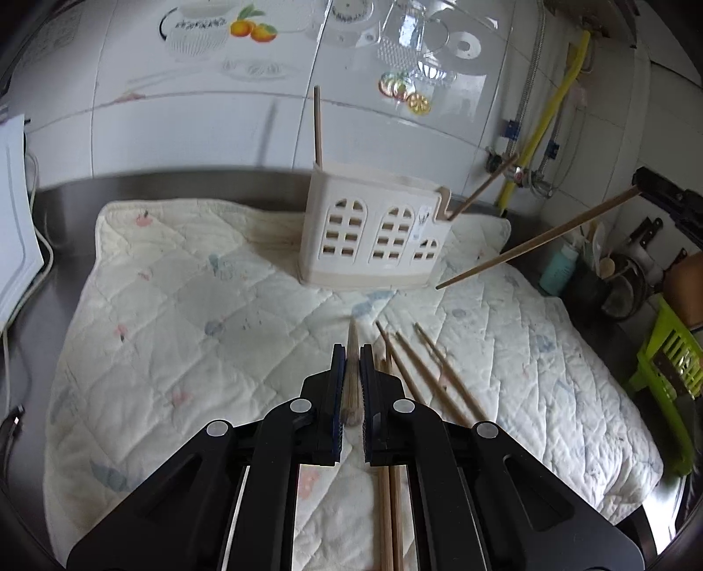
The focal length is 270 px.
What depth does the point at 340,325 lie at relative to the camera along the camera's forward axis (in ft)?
0.951

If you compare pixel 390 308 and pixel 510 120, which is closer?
pixel 390 308

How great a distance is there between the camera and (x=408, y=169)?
426mm

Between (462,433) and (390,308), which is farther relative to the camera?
(390,308)

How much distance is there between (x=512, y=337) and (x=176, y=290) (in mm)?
448

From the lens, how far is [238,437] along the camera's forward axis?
6.8cm

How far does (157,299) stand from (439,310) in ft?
1.163

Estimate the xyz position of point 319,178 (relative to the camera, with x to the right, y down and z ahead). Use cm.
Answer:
(-3.6, -11.0, 26.4)

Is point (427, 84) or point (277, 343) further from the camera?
point (427, 84)

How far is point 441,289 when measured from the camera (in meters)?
0.401

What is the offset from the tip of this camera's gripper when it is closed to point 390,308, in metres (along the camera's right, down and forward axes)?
(0.045, -0.005, 0.204)

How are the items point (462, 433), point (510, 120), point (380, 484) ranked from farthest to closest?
point (510, 120), point (380, 484), point (462, 433)

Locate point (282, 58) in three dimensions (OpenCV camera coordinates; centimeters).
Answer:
(-9.5, -29.9, 25.7)

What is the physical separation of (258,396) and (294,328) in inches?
3.46

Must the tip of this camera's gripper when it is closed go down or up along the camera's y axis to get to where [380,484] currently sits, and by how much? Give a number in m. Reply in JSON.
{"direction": "down", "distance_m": 0.113}

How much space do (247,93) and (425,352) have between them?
0.396 metres

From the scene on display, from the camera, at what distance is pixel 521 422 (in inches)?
8.66

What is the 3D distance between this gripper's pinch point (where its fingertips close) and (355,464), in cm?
10.8

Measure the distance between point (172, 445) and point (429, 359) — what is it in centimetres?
25.8

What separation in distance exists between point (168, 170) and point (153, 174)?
25 mm

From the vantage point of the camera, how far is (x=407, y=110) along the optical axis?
14.04 inches

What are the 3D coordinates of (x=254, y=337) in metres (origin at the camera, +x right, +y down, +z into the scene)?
(-0.097, 0.052, 0.248)

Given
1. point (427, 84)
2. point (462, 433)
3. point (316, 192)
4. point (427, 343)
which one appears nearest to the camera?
point (462, 433)

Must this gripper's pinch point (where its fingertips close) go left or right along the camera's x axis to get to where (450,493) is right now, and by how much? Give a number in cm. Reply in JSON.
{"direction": "right", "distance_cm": 2.2}

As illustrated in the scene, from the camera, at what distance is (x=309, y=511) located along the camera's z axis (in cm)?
13.2

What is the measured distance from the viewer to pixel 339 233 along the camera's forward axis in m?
0.301

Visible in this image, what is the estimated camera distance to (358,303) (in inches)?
12.90
